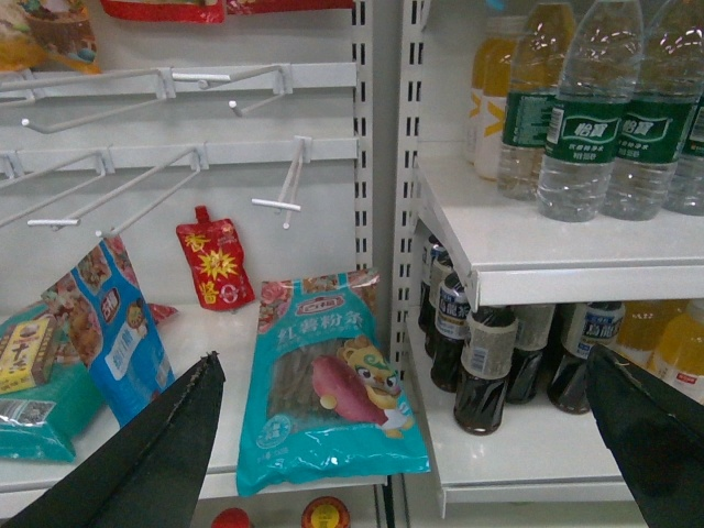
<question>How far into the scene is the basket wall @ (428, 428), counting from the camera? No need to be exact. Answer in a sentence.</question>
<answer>I don't see any basket wall in this image.</answer>
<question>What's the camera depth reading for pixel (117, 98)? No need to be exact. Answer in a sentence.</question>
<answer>The camera sees pixel (117, 98) at a depth of 23 inches.</answer>
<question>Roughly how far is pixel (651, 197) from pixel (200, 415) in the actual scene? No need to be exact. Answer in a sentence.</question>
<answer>The segment joining pixel (651, 197) and pixel (200, 415) has a length of 19 inches.</answer>
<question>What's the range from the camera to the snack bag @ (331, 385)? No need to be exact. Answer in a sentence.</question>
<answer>The range from the camera to the snack bag @ (331, 385) is 21 inches.</answer>
